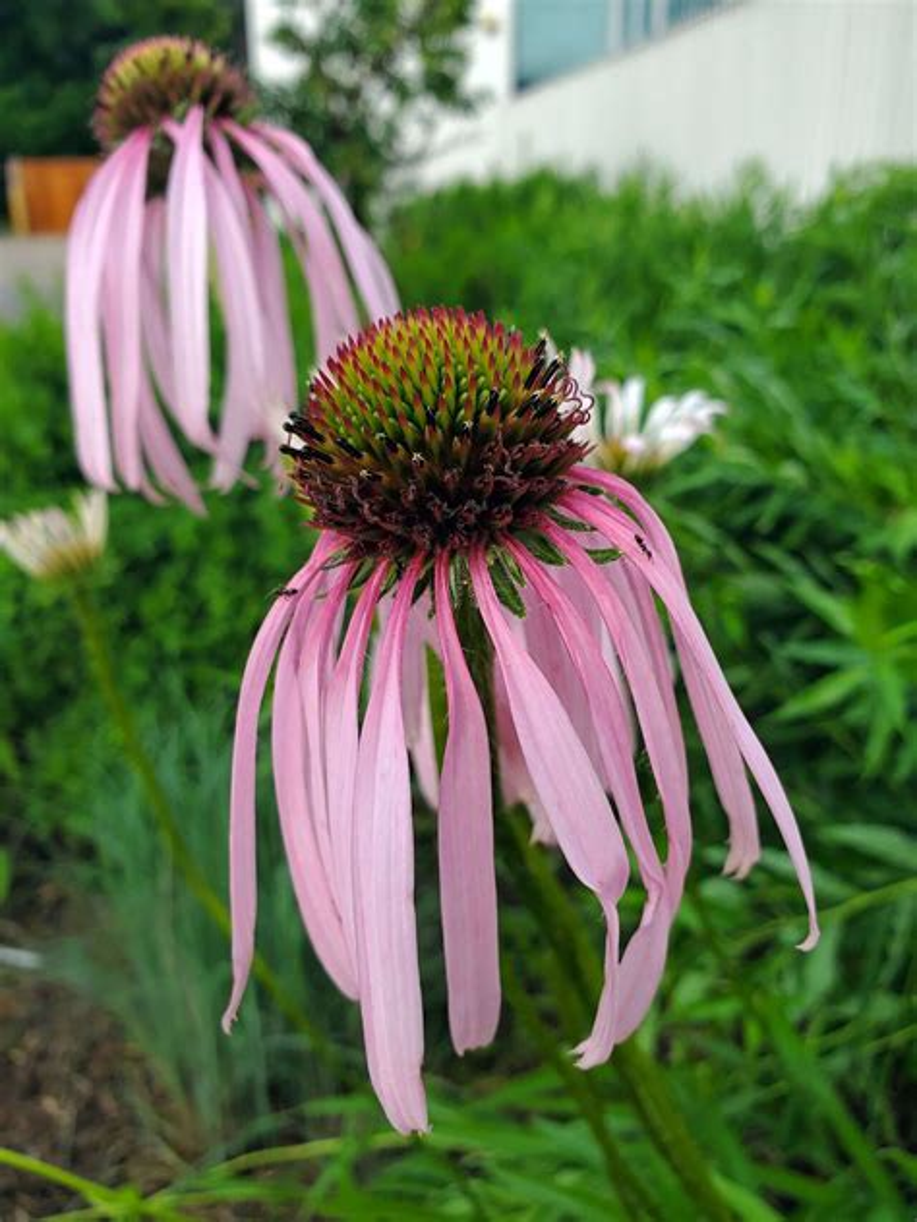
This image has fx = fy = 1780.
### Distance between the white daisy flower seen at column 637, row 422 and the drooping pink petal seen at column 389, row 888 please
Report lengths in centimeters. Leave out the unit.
18.1

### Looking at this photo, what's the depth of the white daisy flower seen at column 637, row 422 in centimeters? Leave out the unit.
35.7

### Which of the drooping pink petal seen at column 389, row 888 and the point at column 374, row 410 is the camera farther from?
point at column 374, row 410

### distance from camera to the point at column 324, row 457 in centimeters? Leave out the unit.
23.2

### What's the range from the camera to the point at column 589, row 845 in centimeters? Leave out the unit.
19.4

